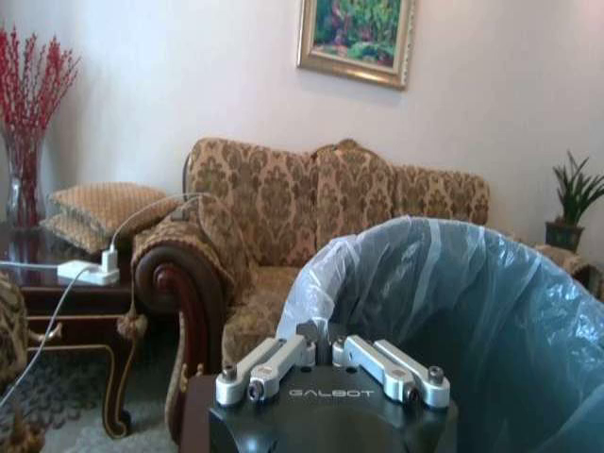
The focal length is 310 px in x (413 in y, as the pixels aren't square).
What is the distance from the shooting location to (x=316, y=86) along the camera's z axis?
204.4 centimetres

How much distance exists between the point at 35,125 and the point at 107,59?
0.443 meters

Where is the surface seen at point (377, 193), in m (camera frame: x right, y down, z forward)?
(0.441, -0.159, 1.918)

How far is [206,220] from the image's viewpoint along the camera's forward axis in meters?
1.228

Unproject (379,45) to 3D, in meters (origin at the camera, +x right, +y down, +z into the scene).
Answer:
(0.504, -0.940, 2.104)

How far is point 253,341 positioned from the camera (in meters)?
1.142

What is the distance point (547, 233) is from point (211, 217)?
9.093 feet

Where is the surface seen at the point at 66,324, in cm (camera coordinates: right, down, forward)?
(-88.0, 26.6, 110.8)

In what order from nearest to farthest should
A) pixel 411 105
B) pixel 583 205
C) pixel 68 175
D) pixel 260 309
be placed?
pixel 260 309, pixel 68 175, pixel 411 105, pixel 583 205

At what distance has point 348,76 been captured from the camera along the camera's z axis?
208.2cm

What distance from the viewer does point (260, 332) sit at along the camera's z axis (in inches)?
45.40

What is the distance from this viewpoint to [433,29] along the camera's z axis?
2199 mm

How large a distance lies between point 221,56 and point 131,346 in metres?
1.336

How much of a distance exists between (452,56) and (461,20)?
201 millimetres

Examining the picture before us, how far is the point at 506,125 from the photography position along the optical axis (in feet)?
8.102

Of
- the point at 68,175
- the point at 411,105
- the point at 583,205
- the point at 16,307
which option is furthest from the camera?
the point at 583,205

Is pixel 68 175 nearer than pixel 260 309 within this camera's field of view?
No

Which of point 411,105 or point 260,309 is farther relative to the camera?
point 411,105

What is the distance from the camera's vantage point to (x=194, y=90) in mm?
1847

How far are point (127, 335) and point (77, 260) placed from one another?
338 millimetres

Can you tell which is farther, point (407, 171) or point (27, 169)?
point (407, 171)

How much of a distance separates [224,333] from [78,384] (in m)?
0.827

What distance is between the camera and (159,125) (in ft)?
5.967
